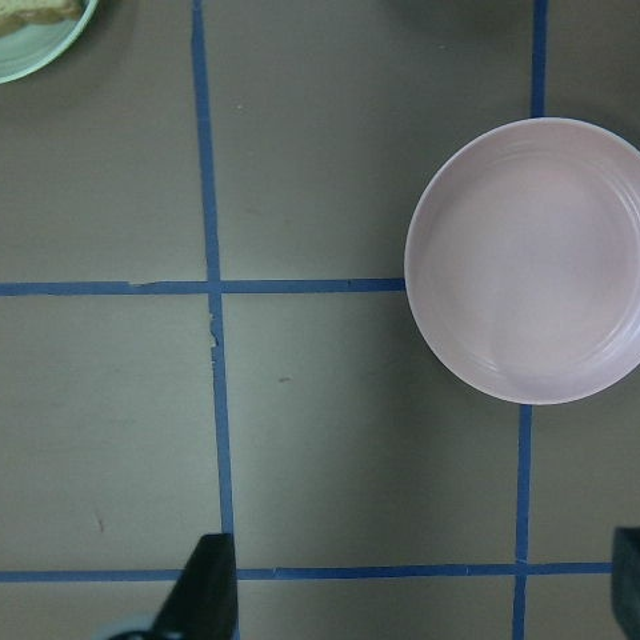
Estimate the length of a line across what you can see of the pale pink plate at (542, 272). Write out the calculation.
Actual size ~ 20.6 cm
Edges: (533, 120), (547, 403)
Apparent size = sqrt((547 - 533)**2 + (403 - 120)**2) = 283 px
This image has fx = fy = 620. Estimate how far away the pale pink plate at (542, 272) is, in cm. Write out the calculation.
Distance from the camera = focal length * actual size / apparent size = 620 * 20.6 / 283 = 45.1 cm
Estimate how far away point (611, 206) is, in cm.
45.9
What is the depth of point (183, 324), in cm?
47.4
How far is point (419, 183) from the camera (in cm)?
46.1
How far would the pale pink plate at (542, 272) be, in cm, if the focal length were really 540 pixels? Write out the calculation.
Distance from the camera = focal length * actual size / apparent size = 540 * 20.6 / 283 = 39.3 cm
